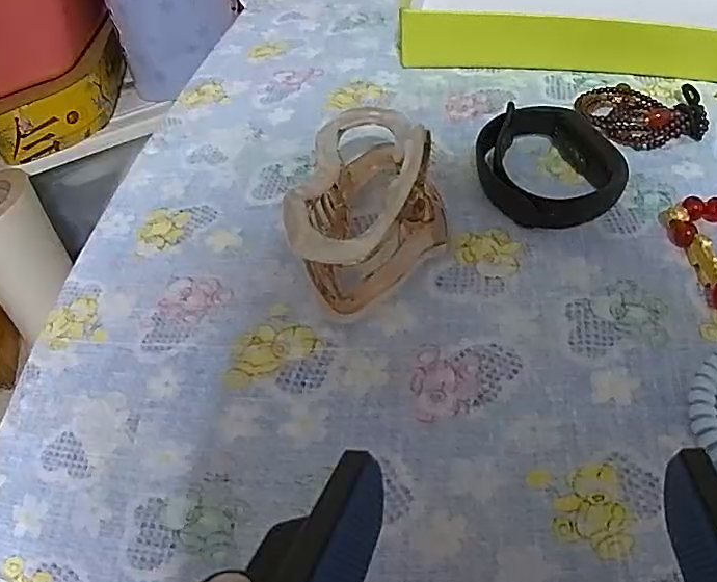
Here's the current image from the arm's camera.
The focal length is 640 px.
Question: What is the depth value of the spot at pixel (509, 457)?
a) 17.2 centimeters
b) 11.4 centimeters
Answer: a

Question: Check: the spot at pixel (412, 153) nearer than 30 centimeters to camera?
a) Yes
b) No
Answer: a

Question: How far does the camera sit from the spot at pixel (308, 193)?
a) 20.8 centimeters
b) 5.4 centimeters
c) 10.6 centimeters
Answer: a

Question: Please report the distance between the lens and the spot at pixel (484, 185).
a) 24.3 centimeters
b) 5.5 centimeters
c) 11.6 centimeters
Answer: a

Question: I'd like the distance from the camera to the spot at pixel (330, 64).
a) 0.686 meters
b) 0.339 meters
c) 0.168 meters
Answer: b

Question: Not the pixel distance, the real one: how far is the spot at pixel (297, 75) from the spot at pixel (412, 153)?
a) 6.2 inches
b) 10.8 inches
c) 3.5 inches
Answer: a

